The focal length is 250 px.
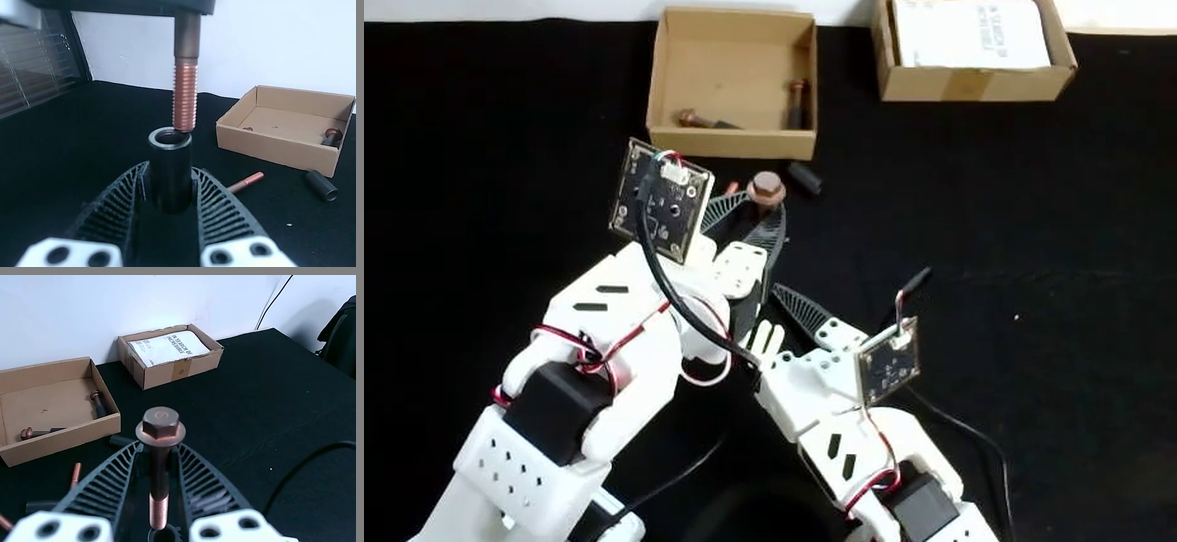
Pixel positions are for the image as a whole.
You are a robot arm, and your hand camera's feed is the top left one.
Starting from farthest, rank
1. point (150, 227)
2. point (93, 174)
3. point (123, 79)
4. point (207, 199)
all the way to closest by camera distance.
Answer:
point (123, 79) > point (93, 174) > point (150, 227) > point (207, 199)

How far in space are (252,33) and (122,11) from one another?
37.9 cm

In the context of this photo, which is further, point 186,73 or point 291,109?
point 291,109

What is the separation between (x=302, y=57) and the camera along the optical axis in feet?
1.364

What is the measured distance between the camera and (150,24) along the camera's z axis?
0.542 m

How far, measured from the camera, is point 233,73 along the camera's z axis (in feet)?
1.616

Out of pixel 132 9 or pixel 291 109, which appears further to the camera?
pixel 291 109

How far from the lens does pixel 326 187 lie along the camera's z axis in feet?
0.910

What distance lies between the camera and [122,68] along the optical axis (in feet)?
2.137

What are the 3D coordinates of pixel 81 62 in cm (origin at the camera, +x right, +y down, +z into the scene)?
(-29.0, -20.1, 71.2)

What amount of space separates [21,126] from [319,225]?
58.0 cm

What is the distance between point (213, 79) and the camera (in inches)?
20.54

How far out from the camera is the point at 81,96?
26.78 inches

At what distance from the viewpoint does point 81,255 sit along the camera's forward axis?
0.070 m

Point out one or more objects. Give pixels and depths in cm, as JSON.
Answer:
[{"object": "short black cylindrical sleeve", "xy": [169, 163], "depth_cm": 10.9}, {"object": "bare copper bolt", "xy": [247, 182], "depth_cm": 30.0}]

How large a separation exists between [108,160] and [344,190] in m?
0.322

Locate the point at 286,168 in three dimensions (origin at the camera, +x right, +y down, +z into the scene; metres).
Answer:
(0.134, 0.046, 0.328)

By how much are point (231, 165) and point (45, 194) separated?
0.849 ft
